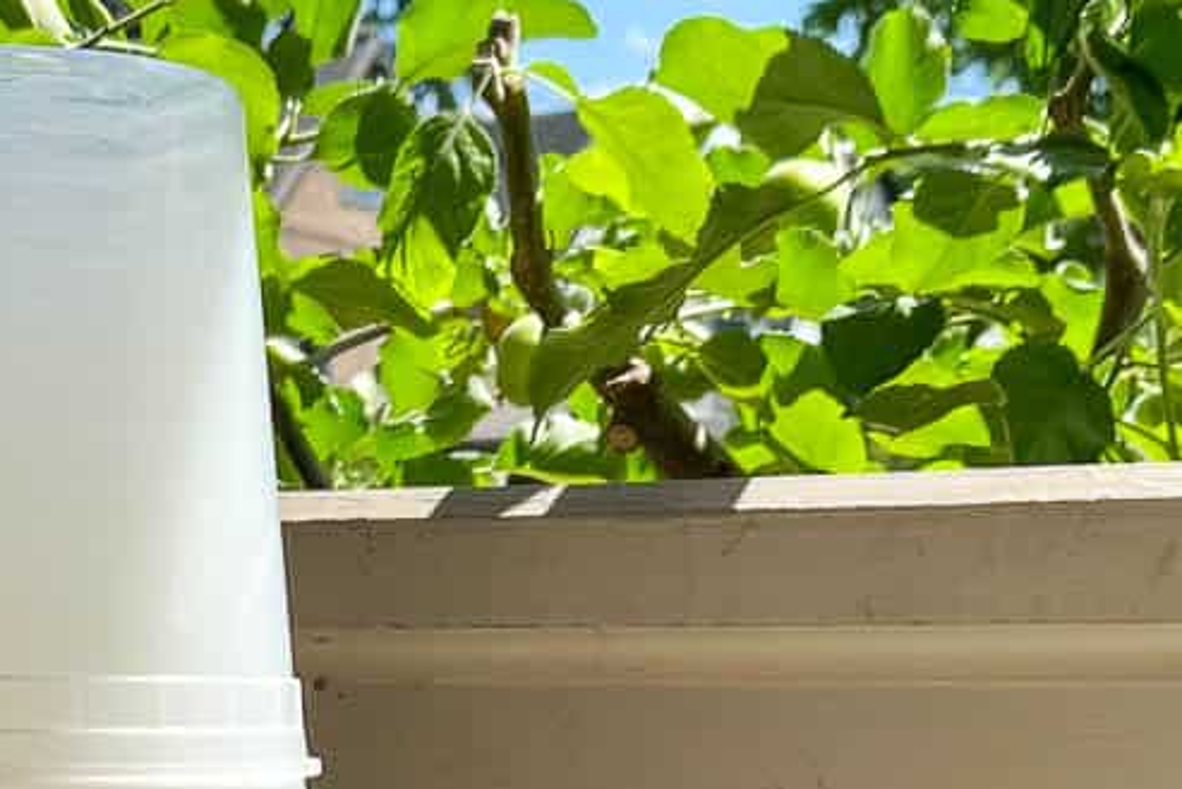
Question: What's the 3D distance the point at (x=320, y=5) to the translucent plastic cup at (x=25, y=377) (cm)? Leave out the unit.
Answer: 51.3

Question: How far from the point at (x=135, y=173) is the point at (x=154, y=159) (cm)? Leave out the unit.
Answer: 0.6

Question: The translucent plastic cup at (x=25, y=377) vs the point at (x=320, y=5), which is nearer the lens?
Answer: translucent plastic cup at (x=25, y=377)

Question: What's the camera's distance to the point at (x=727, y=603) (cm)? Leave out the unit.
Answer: 104.3

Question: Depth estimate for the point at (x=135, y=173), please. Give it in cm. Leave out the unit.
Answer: 77.6

